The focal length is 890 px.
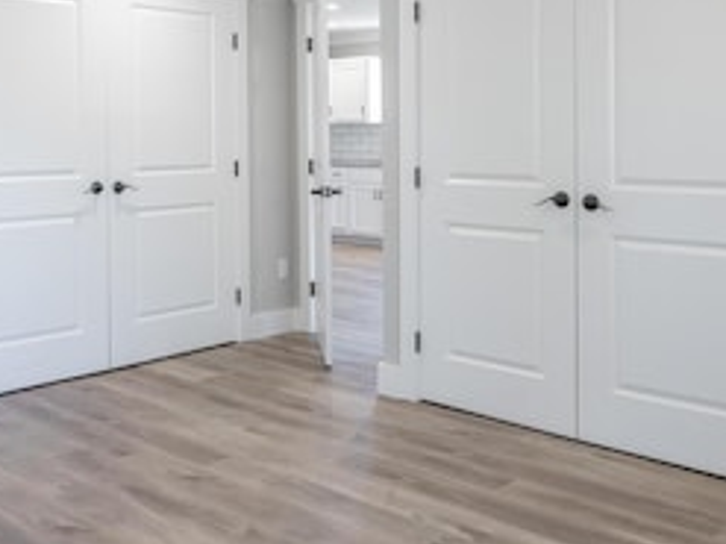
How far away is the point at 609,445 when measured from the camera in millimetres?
3736

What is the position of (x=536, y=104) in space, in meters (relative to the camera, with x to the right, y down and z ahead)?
(0.70, -0.70, 3.74)

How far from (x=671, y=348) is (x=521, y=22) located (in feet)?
4.65

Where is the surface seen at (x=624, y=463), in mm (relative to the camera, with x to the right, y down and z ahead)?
(965, 702, 3615)

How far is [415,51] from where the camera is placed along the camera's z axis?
404 cm

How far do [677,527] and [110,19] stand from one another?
11.2 feet

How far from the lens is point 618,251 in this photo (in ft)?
11.9

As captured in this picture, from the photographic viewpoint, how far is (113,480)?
325 centimetres

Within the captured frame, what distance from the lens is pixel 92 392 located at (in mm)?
4316

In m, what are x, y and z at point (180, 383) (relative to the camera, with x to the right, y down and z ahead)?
(-0.93, 0.55, 4.51)

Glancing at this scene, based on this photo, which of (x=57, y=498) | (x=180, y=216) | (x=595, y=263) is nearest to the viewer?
(x=57, y=498)

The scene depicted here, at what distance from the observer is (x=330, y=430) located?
387 centimetres

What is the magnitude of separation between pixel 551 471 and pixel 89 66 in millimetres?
2883

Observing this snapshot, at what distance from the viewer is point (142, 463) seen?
3426 mm

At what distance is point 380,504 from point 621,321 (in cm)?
123

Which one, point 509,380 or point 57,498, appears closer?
point 57,498

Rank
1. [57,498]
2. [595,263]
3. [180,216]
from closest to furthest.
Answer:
[57,498]
[595,263]
[180,216]

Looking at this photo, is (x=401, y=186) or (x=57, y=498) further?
(x=401, y=186)

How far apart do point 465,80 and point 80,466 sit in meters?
2.25

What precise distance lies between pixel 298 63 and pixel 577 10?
88.9 inches

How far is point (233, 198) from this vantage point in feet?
17.1

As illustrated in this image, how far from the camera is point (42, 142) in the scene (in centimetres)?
424

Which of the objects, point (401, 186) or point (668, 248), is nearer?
point (668, 248)
